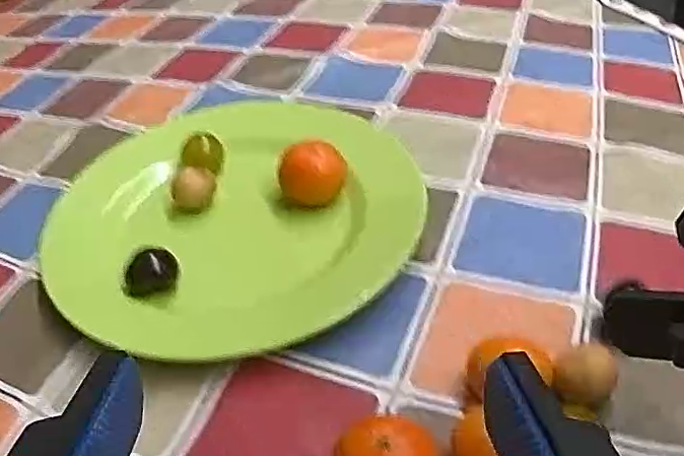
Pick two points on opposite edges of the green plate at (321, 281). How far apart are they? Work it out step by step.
True span ≈ 22.0 cm
Edge pixels: (40, 277), (427, 187)
Span in the image = √((427 − 40)² + (277 − 187)²) = 397 px
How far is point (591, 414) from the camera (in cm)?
22.8
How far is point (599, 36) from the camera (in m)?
0.53
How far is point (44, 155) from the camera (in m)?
0.46
